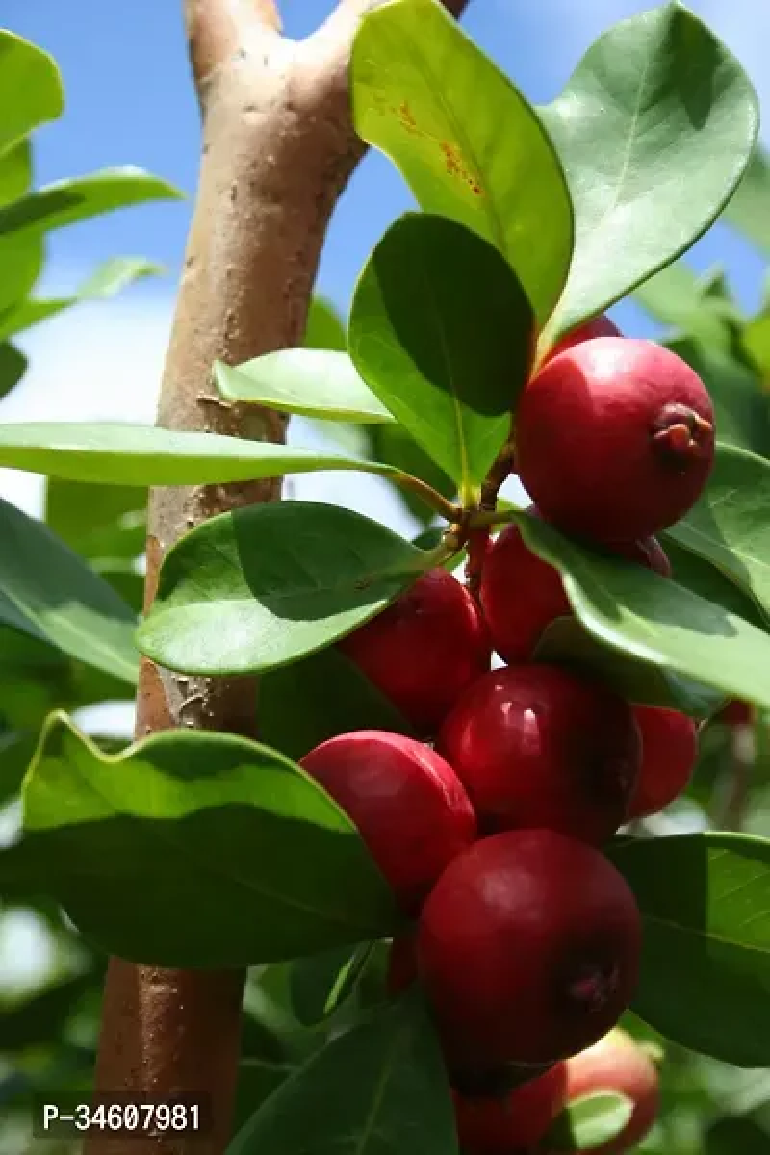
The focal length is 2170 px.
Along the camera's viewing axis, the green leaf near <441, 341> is 30.2 centimeters out.
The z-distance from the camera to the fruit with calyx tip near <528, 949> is 28.2 centimeters.
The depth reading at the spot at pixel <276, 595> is 30.1 centimeters.
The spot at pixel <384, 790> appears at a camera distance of 29.2 centimeters.
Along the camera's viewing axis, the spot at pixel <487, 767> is 29.9 centimeters out.
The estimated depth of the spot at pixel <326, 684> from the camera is 31.8 centimeters.
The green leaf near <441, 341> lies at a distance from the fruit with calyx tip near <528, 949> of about 8.4 centimeters.
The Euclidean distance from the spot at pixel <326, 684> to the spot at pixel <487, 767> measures 3.1 centimeters.
